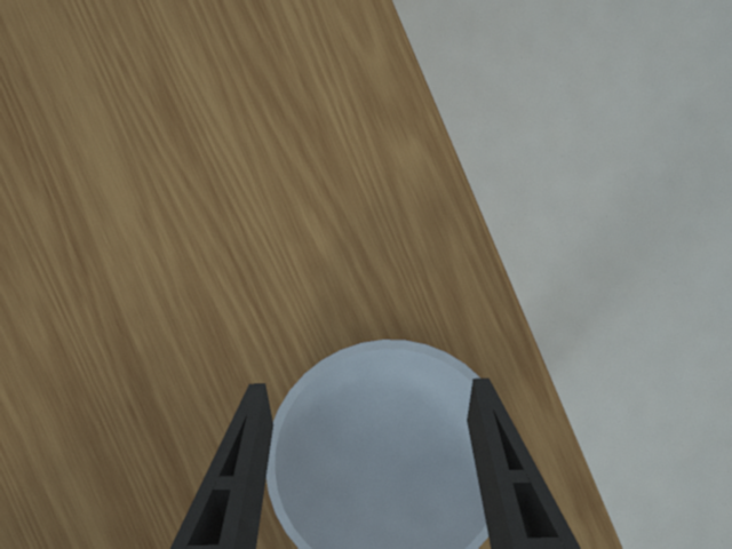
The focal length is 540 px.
real distance the bowl at (x=378, y=452) to pixel (x=523, y=249): 0.953 m
real distance pixel (x=722, y=331) to pixel (x=542, y=39): 0.696 m
real distance pixel (x=326, y=135) to pixel (x=678, y=41): 1.180 m
real distance pixel (x=176, y=269) to pixel (x=56, y=332): 0.048 m
